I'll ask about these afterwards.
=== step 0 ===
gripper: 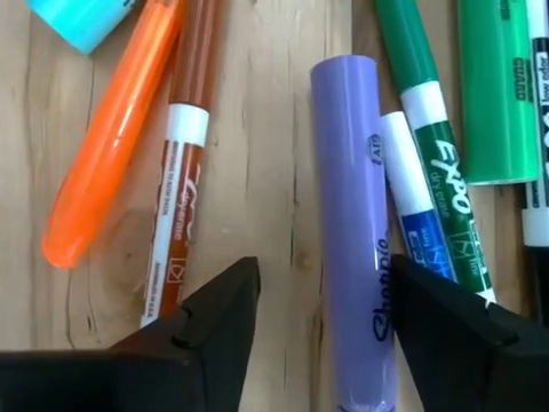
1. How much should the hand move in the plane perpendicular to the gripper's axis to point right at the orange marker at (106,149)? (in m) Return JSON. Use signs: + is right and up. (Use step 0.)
{"right_m": -0.058, "up_m": 0.036}
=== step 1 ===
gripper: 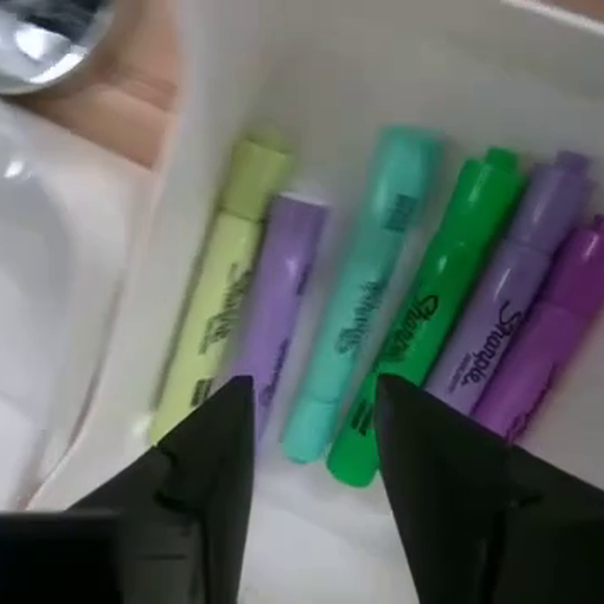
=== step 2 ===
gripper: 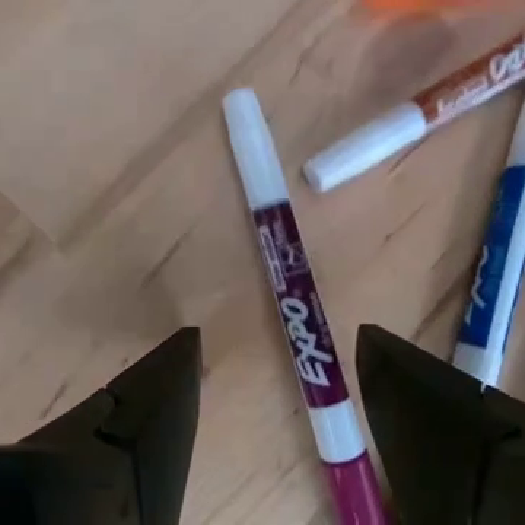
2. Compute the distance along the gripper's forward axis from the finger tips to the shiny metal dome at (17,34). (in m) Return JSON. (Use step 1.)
{"estimate_m": 0.108}
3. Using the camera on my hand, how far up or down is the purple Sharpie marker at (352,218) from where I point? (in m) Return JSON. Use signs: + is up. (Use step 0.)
{"up_m": 0.020}
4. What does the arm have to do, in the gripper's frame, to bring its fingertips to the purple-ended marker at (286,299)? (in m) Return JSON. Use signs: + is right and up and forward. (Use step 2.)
{"right_m": 0.001, "up_m": 0.008, "forward_m": 0.007}
